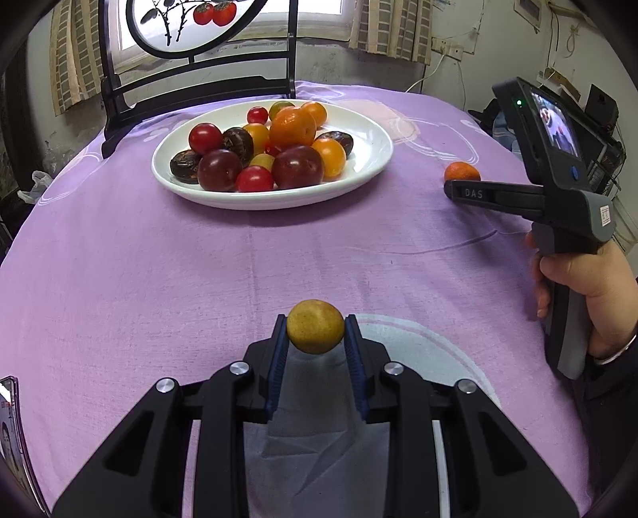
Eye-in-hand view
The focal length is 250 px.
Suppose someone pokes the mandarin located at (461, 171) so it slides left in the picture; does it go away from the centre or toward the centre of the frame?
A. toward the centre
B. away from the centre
A.

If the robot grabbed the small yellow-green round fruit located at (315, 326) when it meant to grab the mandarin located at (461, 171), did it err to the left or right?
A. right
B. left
B.

